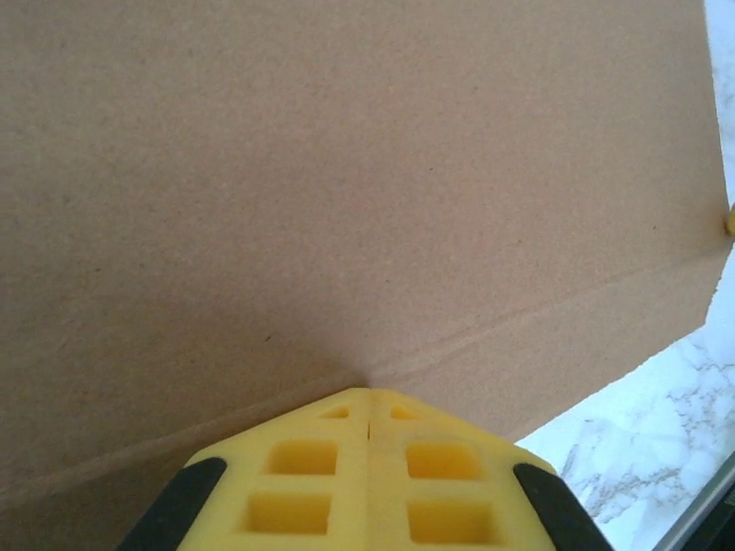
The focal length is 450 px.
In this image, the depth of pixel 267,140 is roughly 9 centimeters.
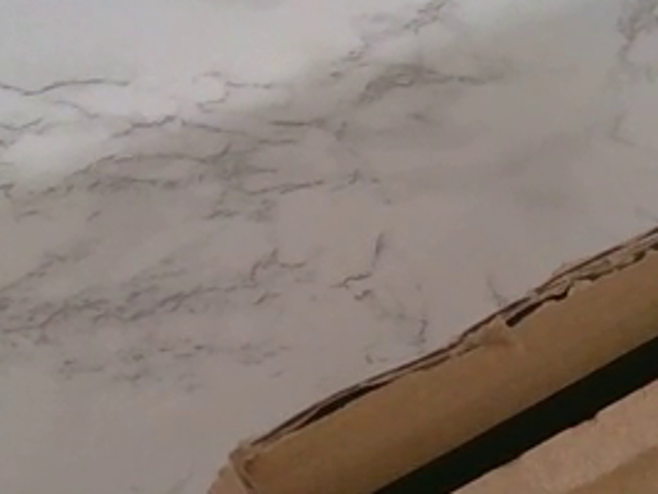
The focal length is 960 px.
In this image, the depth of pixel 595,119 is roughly 40 centimeters.
